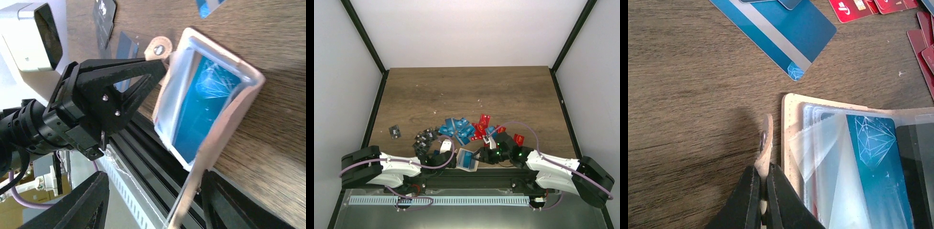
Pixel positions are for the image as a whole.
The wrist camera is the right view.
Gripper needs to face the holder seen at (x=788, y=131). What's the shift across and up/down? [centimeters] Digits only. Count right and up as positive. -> (+1.3, +1.2)
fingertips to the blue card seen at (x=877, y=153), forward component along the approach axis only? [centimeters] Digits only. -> 1.9
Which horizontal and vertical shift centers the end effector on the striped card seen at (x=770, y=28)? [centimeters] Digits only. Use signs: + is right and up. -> (+0.5, +5.8)
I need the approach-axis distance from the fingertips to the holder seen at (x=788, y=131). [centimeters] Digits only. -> 1.9
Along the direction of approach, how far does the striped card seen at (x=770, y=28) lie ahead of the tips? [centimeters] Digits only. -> 5.8
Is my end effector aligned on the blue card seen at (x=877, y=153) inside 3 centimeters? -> nope
